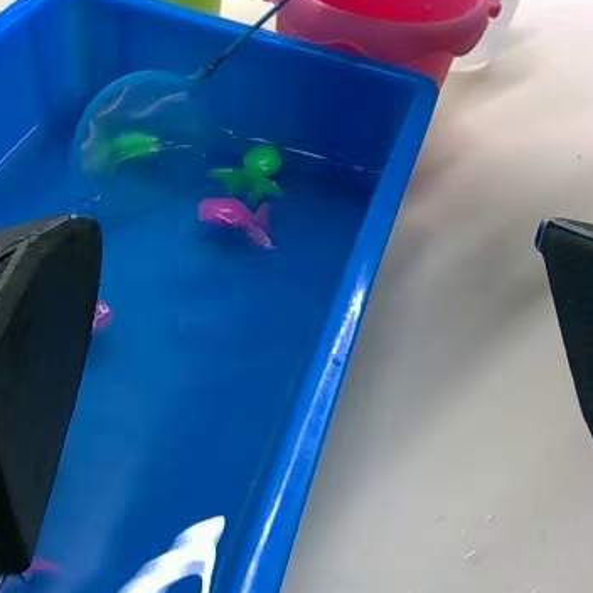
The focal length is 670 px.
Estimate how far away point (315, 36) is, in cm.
31.8
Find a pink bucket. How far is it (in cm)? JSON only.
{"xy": [351, 19], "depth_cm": 30.9}
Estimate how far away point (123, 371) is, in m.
0.238
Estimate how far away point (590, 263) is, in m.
0.086
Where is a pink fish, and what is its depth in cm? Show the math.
Position in the image: (228, 213)
Edge pixels: (199, 216), (266, 225)
Size in pixels = sqrt((266 - 199)^2 + (225 - 216)^2) = 68 px
True size ≈ 3.0 cm
Depth = focal length * true size / size in pixels = 670 * 3.0 / 68 = 29.6 cm
